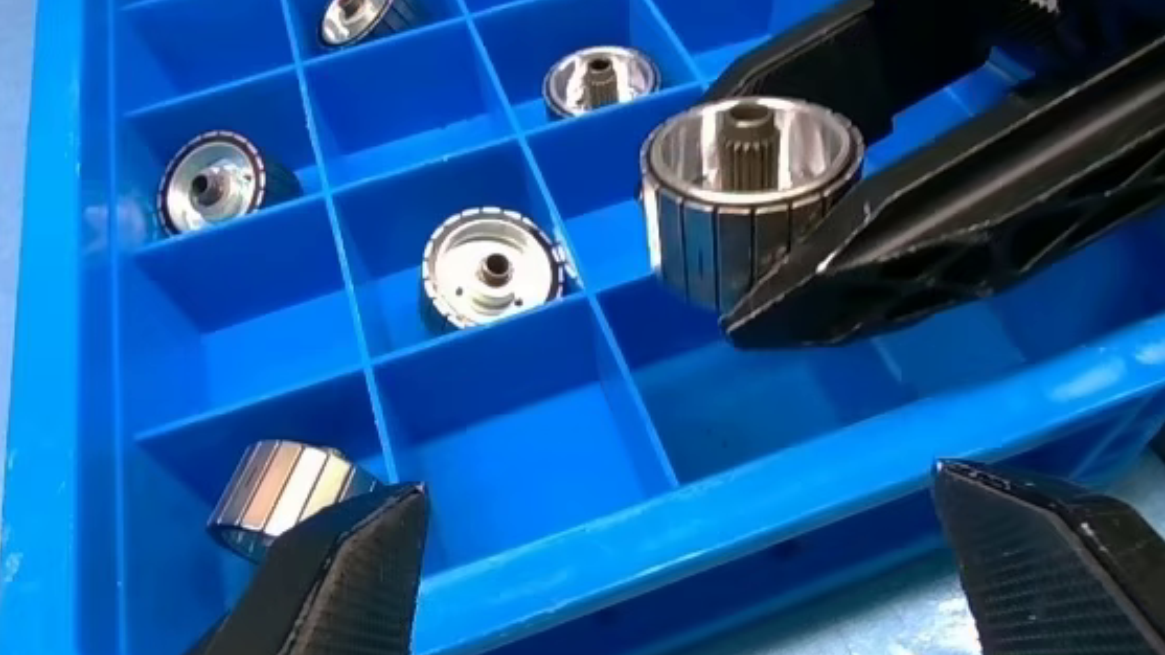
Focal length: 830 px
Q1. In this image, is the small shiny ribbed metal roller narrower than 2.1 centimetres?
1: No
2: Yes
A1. 1: No

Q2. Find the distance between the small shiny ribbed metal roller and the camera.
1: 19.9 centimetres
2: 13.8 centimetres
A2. 2: 13.8 centimetres

